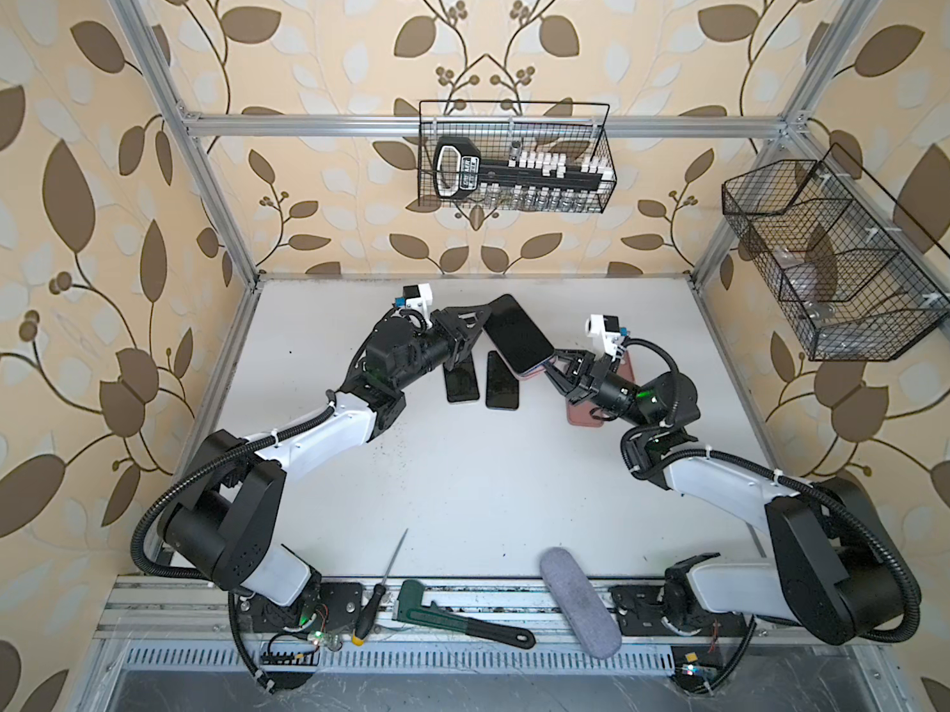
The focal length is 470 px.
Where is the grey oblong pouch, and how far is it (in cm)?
(572, 594), 73.4 cm
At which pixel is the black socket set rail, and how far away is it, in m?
(460, 167), 0.842 m
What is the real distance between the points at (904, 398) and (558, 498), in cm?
55.4
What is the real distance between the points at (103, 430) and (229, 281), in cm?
51.6
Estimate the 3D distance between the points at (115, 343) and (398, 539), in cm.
57.9
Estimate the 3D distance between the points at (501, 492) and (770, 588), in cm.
44.6
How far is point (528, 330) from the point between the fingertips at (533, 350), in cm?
3.3
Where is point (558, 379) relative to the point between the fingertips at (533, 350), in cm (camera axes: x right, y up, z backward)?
3.3, -4.0, 2.9
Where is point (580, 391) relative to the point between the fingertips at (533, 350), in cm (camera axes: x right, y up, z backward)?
5.9, -5.5, 5.1
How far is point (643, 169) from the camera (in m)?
1.02
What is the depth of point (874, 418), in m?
0.75
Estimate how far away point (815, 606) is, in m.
0.44
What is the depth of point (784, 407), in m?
0.97
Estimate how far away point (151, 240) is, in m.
0.87
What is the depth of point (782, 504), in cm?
45.9
